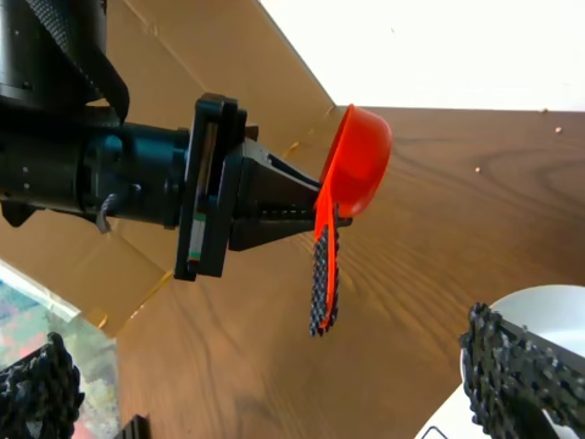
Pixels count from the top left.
Give me the range from the camera to the brown cardboard sheet @ x=234, y=49.
[A] 396 millimeters
[B] 594 millimeters
[C] 263 millimeters
[D] 893 millimeters
=> [D]
Give the depth of the spot at x=547, y=224 relative to the camera.
[A] 202 millimeters
[B] 444 millimeters
=> [B]
depth of the spot at x=297, y=57
[A] 482 millimeters
[B] 953 millimeters
=> [B]
Which one is more distant from the lens: the spot at x=77, y=337 or the spot at x=469, y=346?
[A] the spot at x=77, y=337
[B] the spot at x=469, y=346
=> [A]
